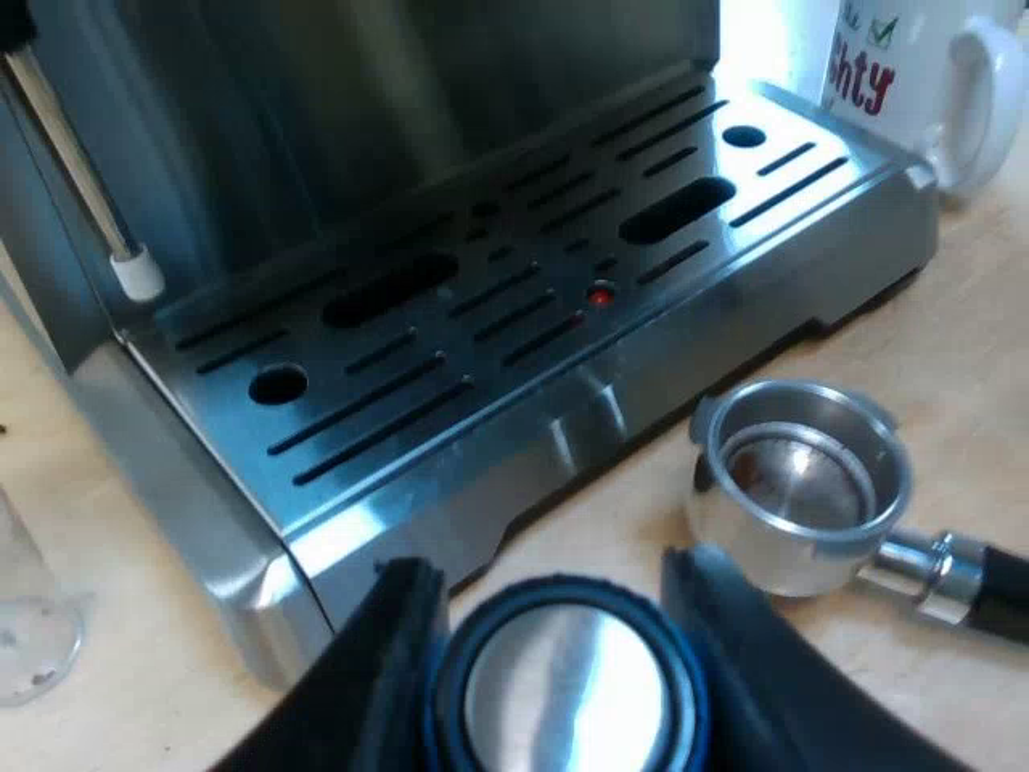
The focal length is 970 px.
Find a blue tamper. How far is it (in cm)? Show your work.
Pixel: (571, 684)
Edge pixels: (439, 673), (701, 673)
Span in pixels = 701 − 439 = 262 px
Physical span ≈ 2.4 cm
Depth = focal length × physical span / span in pixels = 970 × 2.4 / 262 = 8.9 cm
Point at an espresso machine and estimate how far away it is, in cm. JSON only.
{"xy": [531, 306], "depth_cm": 34.5}
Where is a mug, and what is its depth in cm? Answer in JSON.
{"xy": [925, 81], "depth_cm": 44.2}
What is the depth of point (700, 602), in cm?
9.9
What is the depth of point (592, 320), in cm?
33.8
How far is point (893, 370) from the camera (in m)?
0.40
